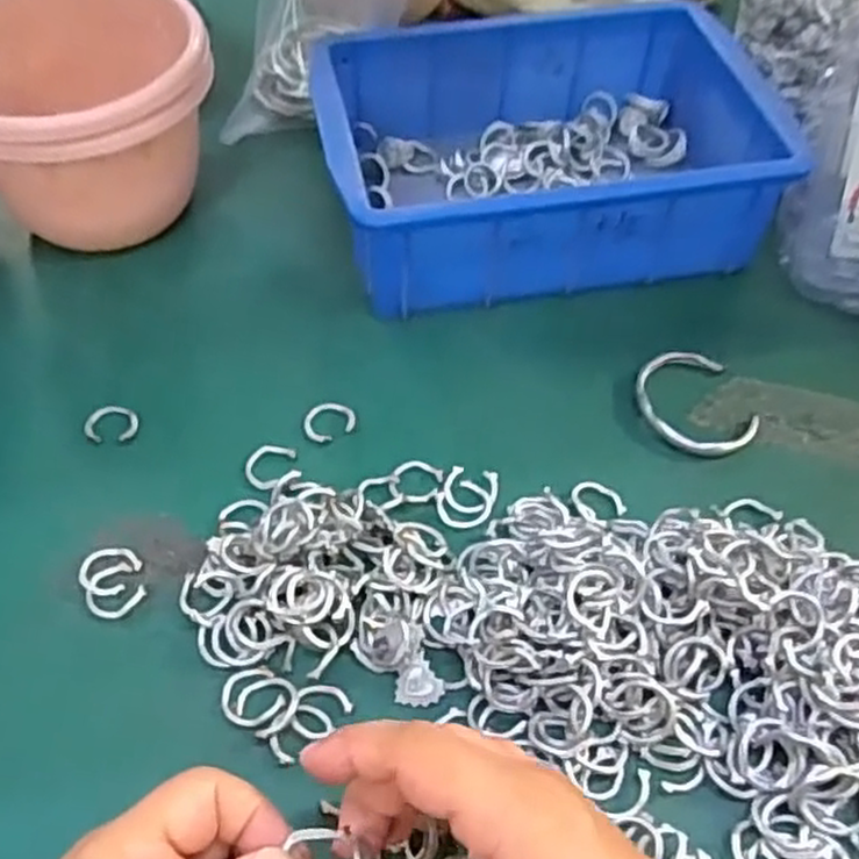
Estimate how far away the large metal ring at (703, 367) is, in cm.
43.9
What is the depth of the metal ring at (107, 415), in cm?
43.9
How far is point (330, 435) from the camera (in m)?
0.436
